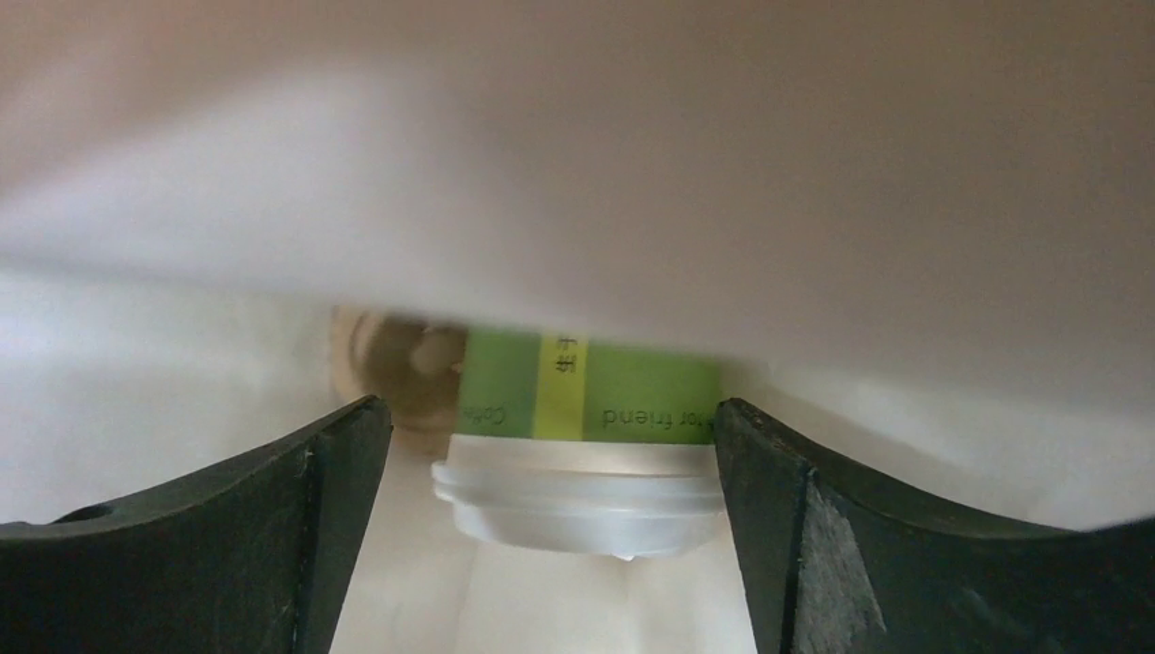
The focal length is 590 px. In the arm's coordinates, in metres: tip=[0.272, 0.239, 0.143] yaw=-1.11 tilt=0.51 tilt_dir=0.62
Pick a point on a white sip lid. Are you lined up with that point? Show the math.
White sip lid: pixel (619, 500)
Going straight down, the gripper lands at: (547, 402)
Offset right in the picture ≈ 0.018 m
Offset up in the picture ≈ -0.012 m
Picture right, in the arm's axes = (cos(yaw), sin(yaw)) = (cos(-1.11), sin(-1.11)) = (0.445, -0.896)
Picture up, in the arm's axes = (-sin(yaw), cos(yaw)) = (0.896, 0.445)
Move = offset right × picture right + offset up × picture up = 0.018 × (0.445, -0.896) + (-0.012) × (0.896, 0.445) = (-0.003, -0.021) m
New position = tip + move = (0.272, 0.239) + (-0.003, -0.021) = (0.269, 0.218) m
Length of the move = √((-0.003)² + (-0.021)²) = 0.021 m
Lined up (within 0.02 m)? 0.021 ≥ 0.02, so no
